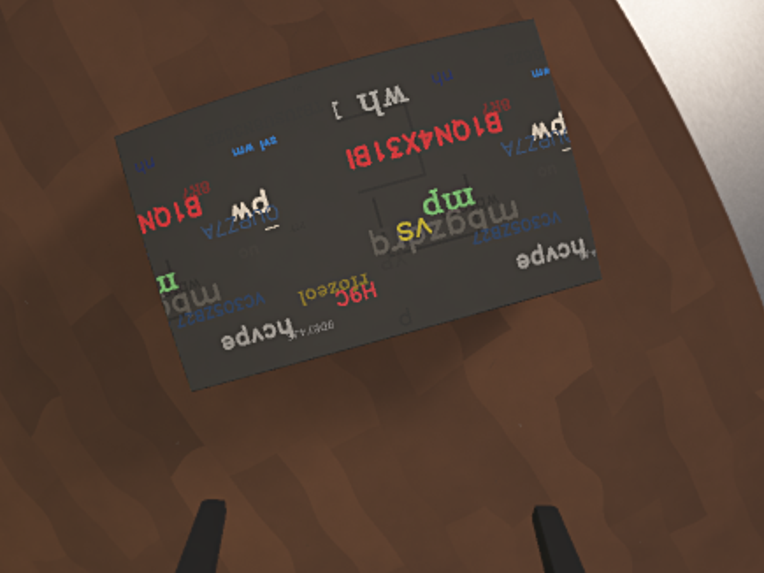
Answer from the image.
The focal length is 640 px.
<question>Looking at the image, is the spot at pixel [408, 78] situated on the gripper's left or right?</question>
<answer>Right.</answer>
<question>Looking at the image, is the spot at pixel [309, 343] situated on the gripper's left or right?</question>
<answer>Left.</answer>
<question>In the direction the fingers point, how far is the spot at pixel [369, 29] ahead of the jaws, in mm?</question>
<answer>297 mm.</answer>
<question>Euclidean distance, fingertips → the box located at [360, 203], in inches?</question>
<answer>7.8 in.</answer>
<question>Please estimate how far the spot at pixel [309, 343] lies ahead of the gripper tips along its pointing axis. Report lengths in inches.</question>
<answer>6.8 in.</answer>
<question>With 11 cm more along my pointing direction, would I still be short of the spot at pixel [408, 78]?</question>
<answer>Yes.</answer>
